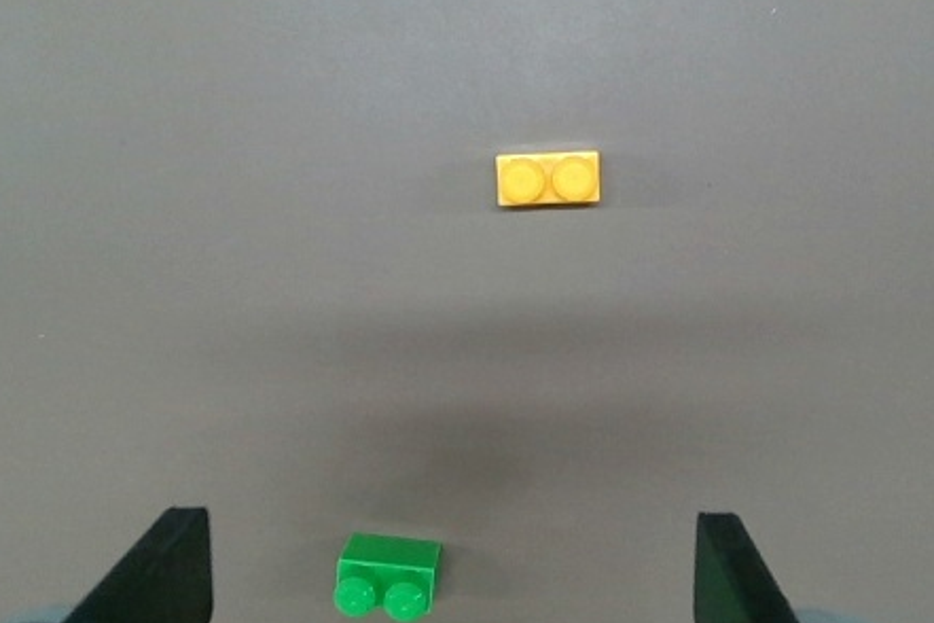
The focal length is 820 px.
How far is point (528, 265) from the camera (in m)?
0.545
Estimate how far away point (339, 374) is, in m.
0.555
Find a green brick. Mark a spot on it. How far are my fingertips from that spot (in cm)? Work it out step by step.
Where the fingertips would meet: at (457, 529), depth ≈ 16.4 cm
Green brick: at (388, 577), depth ≈ 52.5 cm
Forward = object depth - fingertip depth = 52.5 - 16.4 = 36.1 cm
Right of the fingertips ≈ -6.7 cm
Down from the fingertips ≈ 16.8 cm
Total distance = √(forward² + right² + down²) = √(36.1² + (-6.7)² + 16.8²) = 40.4 cm
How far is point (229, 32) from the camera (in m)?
0.535
